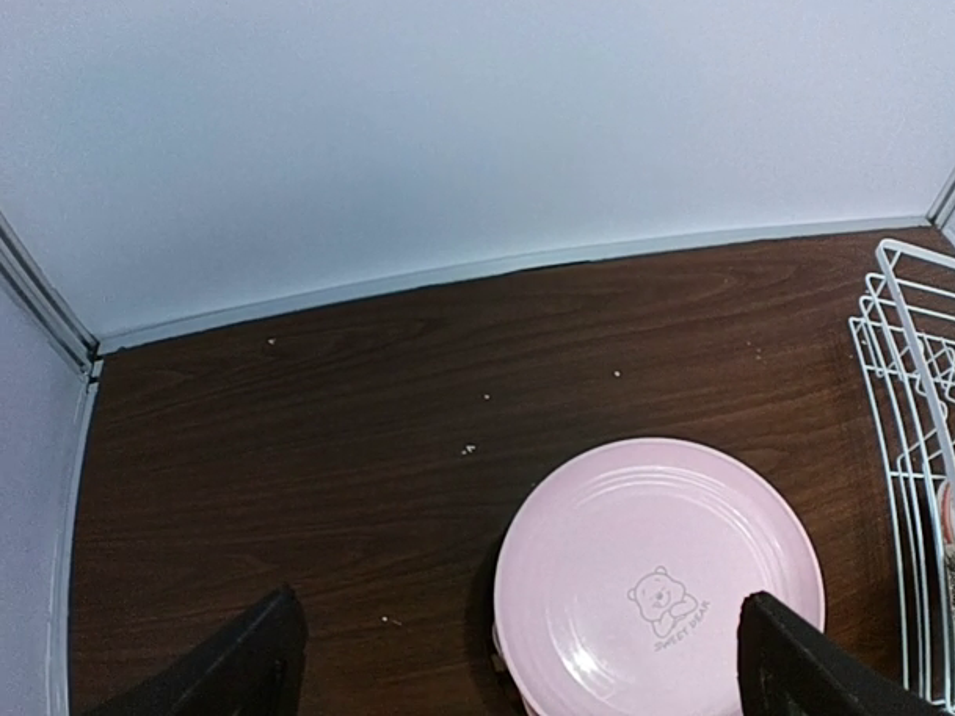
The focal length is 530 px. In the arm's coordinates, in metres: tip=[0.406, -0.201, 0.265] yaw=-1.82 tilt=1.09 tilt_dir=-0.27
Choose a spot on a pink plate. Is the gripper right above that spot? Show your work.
Pink plate: pixel (660, 572)
Where the gripper would land: (508, 677)
Gap right in the picture: about 0.091 m
Gap up in the picture: about 0.061 m
Picture right, in the arm's axes = (cos(yaw), sin(yaw)) = (cos(-1.82), sin(-1.82)) = (-0.247, -0.969)
Picture up, in the arm's axes = (-sin(yaw), cos(yaw)) = (0.969, -0.247)
Move = gap right * picture right + gap up * picture up = 0.091 * (-0.247, -0.969) + 0.061 * (0.969, -0.247) = (0.037, -0.103) m
Target = tip + move = (0.406, -0.201) + (0.037, -0.103) = (0.443, -0.304) m
Distance to move = sqrt(0.037^2 + (-0.103)^2) = 0.109 m
Lined up (within 0.02 m)? 0.109 >= 0.02, so no
